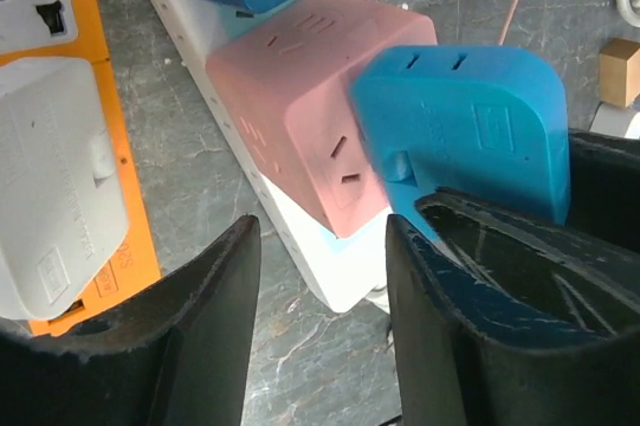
A curtain is raised over the photo from its bottom edge. Which of the white adapter @ (11, 160) or the wooden block @ (620, 59) gets covered first?
Answer:
the white adapter
To nudge the white adapter @ (11, 160) with the gripper, which way should the gripper head, right or left, from the camera's view?
Answer:
left
If you numbered the plug @ (460, 107) and the white adapter @ (11, 160) from left to right, which would get number 1: the white adapter @ (11, 160) or the plug @ (460, 107)?
Answer:
the white adapter
If we want the plug @ (460, 107) and the wooden block @ (620, 59) less likely to touch, which way should the plug @ (460, 107) be nudged sideways in the picture, left or right?
Answer:
left
A scan reads the image's pixels row by row starting from the bottom. Which does it reach first, the white adapter @ (11, 160) or the pink adapter @ (283, 72)?
Answer:
the white adapter
If a fog effect that thickens with distance were added to this image, which of the white adapter @ (11, 160) or the wooden block @ (620, 59) would stay more clearly visible?
Answer:
the white adapter
